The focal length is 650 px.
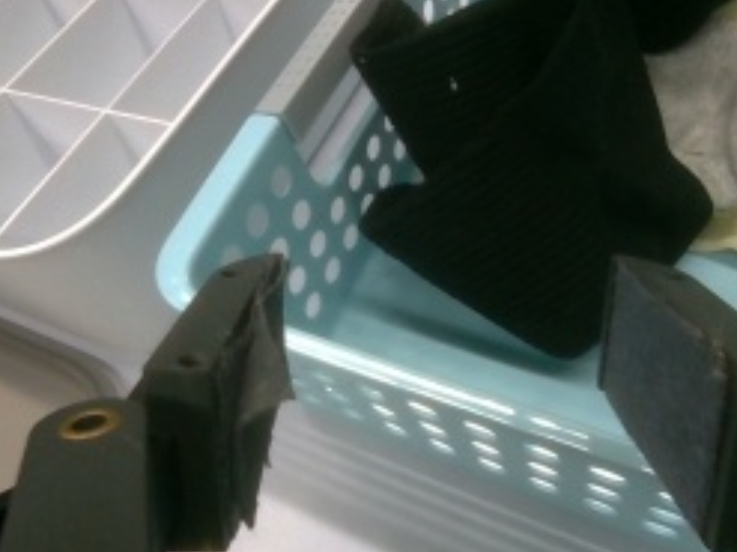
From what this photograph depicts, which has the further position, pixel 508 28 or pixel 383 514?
pixel 383 514

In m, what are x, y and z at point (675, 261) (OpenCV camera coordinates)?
(0.104, -0.005, 0.217)

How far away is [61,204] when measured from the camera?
0.806 feet

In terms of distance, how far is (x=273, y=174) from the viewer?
0.190m

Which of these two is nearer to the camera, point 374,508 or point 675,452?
point 675,452

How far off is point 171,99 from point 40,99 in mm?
52

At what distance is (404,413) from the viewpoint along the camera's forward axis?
0.557 ft

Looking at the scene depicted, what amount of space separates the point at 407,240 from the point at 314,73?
0.193 feet

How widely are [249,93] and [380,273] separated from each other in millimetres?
81

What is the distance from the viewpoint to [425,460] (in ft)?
0.682

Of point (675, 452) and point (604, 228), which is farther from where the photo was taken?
point (604, 228)

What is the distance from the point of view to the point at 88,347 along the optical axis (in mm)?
263

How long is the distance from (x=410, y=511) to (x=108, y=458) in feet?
0.505

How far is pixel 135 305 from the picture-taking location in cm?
22.3

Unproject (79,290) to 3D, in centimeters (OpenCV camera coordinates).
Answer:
(-9.2, 0.5, 20.8)

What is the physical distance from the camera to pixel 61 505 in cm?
5.7

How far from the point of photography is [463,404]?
5.16 inches
